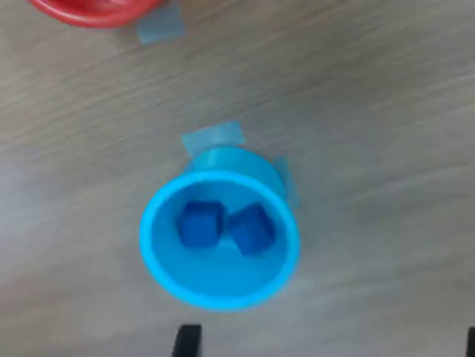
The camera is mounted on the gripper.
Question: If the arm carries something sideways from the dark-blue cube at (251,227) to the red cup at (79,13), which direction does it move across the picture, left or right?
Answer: left

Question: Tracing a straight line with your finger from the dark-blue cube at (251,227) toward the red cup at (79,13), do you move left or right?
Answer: left

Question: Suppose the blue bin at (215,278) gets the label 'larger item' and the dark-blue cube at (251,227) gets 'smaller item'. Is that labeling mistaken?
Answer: no

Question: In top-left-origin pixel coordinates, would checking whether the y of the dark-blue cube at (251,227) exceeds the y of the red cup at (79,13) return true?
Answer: yes

